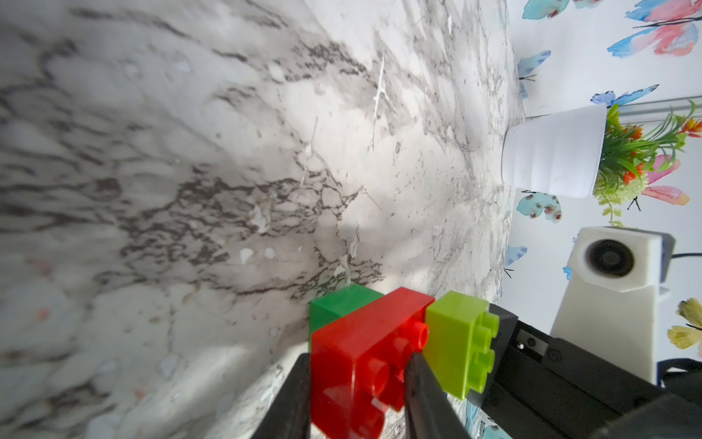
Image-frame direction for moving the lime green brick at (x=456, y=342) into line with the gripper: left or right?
Left.
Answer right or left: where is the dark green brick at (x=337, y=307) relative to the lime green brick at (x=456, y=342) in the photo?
Left.
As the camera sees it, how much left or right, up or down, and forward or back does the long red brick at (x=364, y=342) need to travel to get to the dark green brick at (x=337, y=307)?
Left by 1.0 cm, then up by 0.2 cm, then forward by 2.6 cm.
